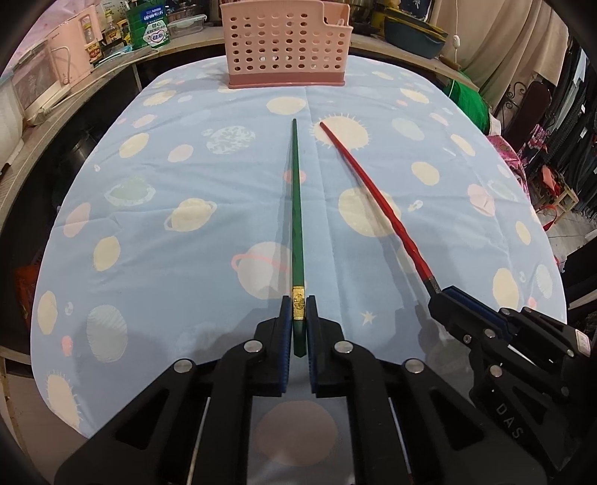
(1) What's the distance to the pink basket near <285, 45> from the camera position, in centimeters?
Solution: 23 cm
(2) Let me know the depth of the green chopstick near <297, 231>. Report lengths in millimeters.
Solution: 159 mm
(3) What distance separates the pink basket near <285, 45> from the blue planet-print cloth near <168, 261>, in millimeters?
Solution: 313 mm
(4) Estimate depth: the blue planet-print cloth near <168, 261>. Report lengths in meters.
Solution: 0.15 m
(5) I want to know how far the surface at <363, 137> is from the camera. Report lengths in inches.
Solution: 9 in
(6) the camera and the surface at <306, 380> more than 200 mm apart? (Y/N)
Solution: N
